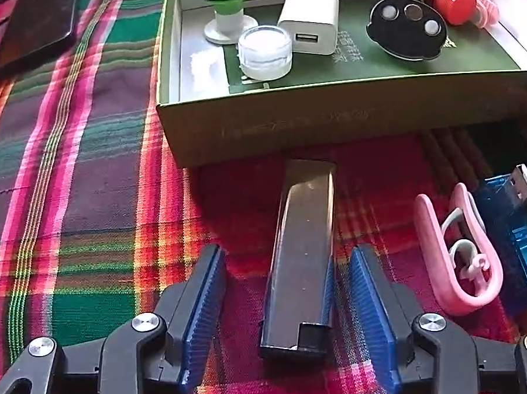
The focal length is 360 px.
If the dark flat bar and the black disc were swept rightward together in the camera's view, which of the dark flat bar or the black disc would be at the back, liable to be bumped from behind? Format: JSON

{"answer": "the dark flat bar"}

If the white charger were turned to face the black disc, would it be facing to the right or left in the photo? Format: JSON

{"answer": "right"}

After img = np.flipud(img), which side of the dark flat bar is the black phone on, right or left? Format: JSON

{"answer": "left"}

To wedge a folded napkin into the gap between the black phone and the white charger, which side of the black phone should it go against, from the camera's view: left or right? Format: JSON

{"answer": "right"}

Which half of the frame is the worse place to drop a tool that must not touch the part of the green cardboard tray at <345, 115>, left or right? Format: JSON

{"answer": "right"}

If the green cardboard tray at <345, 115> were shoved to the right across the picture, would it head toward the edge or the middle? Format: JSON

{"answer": "the edge"}

